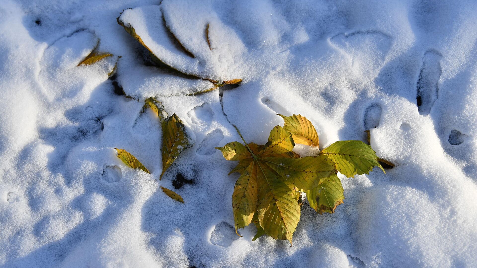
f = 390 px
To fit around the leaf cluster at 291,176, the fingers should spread 202 millimetres.
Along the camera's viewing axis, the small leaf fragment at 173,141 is 591 millimetres out.
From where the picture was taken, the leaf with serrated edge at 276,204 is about 535 millimetres away.
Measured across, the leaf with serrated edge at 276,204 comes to 54 millimetres.
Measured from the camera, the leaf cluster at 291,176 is 540 millimetres away.
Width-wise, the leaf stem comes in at 3 millimetres.
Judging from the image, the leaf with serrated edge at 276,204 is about 116 millimetres long.
